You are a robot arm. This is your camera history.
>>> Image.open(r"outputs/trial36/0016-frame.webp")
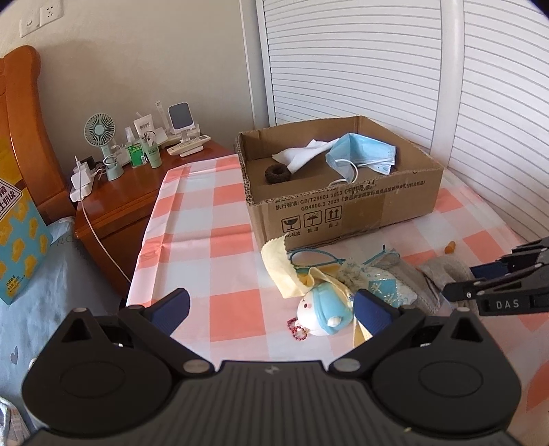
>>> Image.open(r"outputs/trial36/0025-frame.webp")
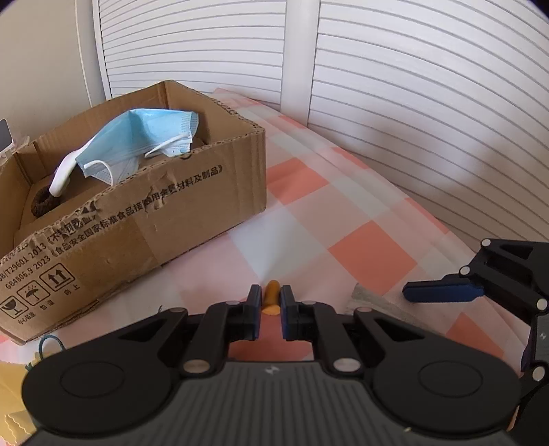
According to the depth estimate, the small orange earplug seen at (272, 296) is 15.2 centimeters from the camera.
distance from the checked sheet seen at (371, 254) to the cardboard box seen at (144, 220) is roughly 16.5 centimeters
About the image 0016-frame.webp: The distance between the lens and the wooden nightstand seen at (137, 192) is 58.1 centimeters.
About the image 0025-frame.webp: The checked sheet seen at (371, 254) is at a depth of 19.1 centimeters.
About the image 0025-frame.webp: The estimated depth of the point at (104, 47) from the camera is 54.4 centimeters.
